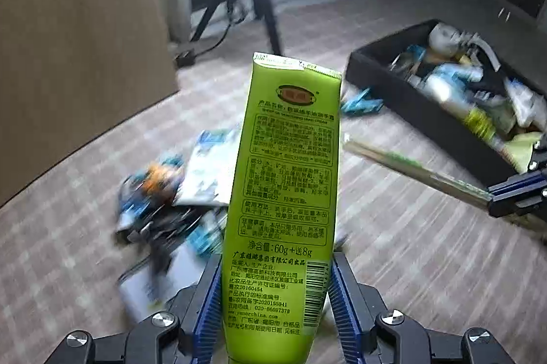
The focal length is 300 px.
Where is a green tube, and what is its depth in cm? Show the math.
Pixel: (283, 204)
Opposite edges: (225, 229), (333, 241)
Span in the image = √((333 − 225)² + (241 − 229)²) = 109 px
Real span ≈ 4.0 cm
Depth = focal length × real span / span in the image = 300 × 4.0 / 109 = 11.0 cm
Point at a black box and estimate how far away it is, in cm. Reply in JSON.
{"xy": [420, 97], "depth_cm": 30.1}
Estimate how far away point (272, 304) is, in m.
0.101
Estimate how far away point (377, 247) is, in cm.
24.1
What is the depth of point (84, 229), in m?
0.226
